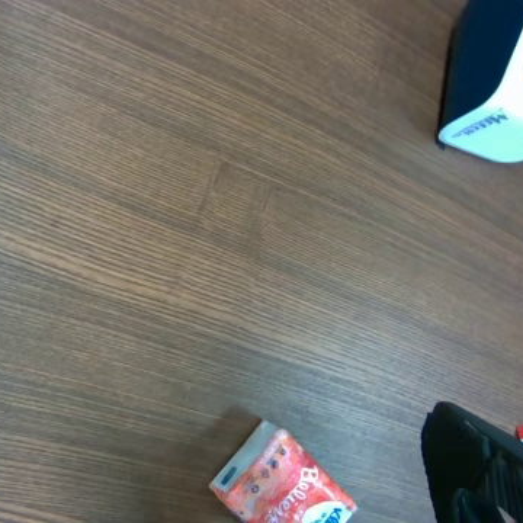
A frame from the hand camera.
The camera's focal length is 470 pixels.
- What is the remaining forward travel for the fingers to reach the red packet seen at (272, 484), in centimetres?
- Roughly 11.4 centimetres ahead of the tips.
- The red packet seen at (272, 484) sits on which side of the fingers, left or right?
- Pretty sure it's right.
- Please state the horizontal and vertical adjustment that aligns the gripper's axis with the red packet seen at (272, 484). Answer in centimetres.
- It's 4.6 centimetres right and 15.9 centimetres down in the gripper's frame.
